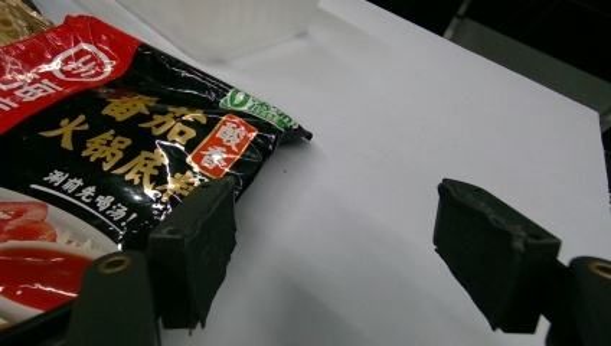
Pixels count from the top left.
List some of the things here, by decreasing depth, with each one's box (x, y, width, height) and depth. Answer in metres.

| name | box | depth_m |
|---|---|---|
| translucent plastic container | [117, 0, 201, 59] | 0.205 |
| black red food packet | [0, 16, 311, 238] | 0.135 |

